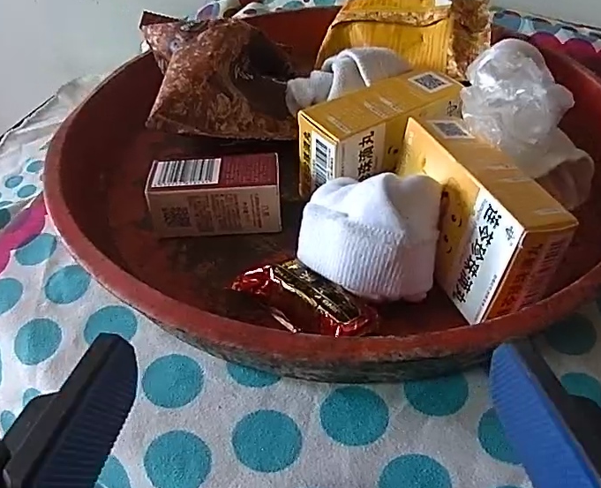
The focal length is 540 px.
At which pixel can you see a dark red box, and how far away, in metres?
(215, 192), 0.247 metres

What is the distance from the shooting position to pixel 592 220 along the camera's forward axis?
25.5 cm

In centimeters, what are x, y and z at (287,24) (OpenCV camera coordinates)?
(-1.1, -17.1, 40.0)

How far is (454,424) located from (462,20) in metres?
0.238

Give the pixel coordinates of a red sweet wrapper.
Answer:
[304, 300]

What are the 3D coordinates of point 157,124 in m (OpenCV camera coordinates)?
(-0.070, -0.057, 0.254)

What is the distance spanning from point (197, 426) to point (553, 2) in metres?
0.516

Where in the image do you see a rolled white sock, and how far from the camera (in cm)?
[366,243], 19.6 cm

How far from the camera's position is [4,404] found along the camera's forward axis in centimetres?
21.8

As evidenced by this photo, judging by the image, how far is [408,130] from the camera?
234 mm

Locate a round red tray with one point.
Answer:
(75, 198)

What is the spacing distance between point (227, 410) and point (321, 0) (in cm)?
42.0

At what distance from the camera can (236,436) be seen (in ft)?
0.616

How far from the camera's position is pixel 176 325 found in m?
0.177

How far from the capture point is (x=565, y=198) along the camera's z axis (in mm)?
241

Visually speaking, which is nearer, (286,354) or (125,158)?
(286,354)

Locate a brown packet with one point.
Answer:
(225, 83)

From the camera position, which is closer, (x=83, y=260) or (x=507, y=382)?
(x=507, y=382)

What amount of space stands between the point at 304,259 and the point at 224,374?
5.6 cm

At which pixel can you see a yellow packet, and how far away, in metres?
[393,30], 0.323 metres

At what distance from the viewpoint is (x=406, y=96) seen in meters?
0.256

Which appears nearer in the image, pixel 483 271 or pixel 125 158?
pixel 483 271

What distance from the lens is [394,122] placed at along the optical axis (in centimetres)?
24.6
